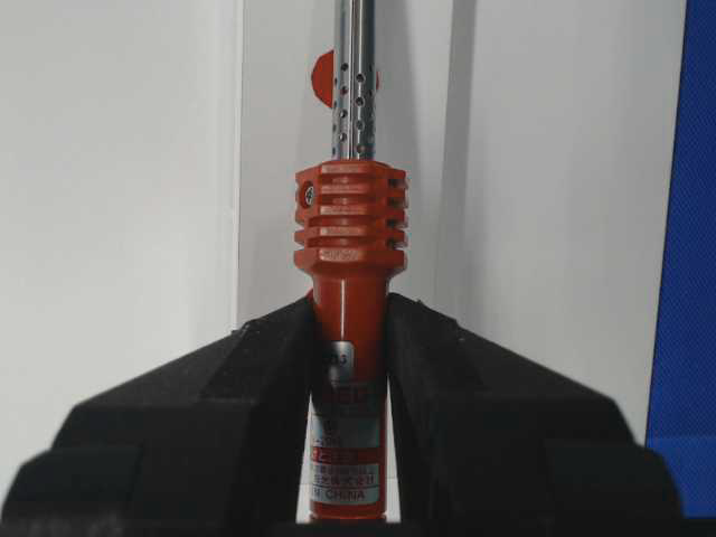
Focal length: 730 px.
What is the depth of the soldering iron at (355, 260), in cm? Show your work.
Actual size ≈ 2.4 cm
Edge pixels: (294, 260), (405, 260)
Apparent size = 405 − 294 = 111 px
Depth = focal length × actual size ÷ apparent size = 730 × 2.4 ÷ 111 = 15.8 cm
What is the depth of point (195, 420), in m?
0.079
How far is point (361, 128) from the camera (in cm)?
15.5
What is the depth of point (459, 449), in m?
0.076
